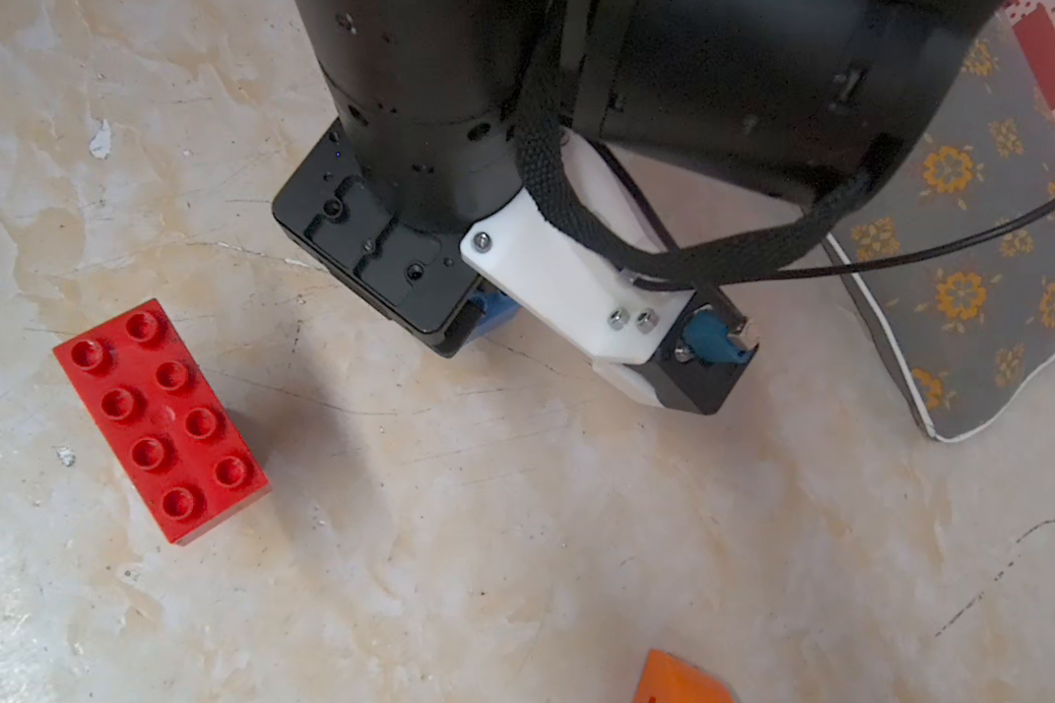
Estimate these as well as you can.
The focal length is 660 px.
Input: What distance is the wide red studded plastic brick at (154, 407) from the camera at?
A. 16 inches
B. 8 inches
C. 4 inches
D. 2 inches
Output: B. 8 inches
